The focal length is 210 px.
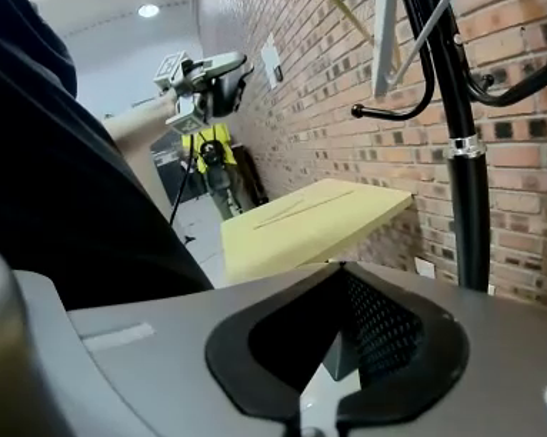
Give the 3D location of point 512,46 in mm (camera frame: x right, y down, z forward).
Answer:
(421, -297, 146)

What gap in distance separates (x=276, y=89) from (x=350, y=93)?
0.815 m

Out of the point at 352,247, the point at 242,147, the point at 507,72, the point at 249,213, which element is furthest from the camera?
the point at 242,147

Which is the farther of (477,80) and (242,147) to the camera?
(242,147)

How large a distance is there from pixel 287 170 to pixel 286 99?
0.677m

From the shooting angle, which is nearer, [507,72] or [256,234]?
[507,72]

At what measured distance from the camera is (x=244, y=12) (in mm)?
1290

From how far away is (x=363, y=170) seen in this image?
82.0cm

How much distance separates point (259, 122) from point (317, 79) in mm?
1341

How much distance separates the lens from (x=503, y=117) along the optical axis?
0.240 metres

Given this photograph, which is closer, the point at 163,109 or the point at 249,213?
the point at 163,109

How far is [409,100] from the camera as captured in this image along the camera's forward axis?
1.476 feet

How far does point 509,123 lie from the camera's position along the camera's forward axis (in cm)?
23.5

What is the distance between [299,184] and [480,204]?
1527 mm

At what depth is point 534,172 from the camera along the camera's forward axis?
22.6cm

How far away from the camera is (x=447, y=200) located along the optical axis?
0.493 metres

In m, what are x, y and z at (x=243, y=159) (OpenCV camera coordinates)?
(-0.480, -0.879, 3.294)

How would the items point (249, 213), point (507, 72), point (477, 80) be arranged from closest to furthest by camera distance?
point (507, 72) < point (477, 80) < point (249, 213)

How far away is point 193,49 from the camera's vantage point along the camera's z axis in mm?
5032

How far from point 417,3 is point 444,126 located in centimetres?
40.0

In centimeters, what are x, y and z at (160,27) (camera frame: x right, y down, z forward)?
(-356.4, -480.4, 451.0)

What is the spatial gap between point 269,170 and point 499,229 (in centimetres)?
229.0

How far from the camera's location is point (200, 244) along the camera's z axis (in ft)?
10.282
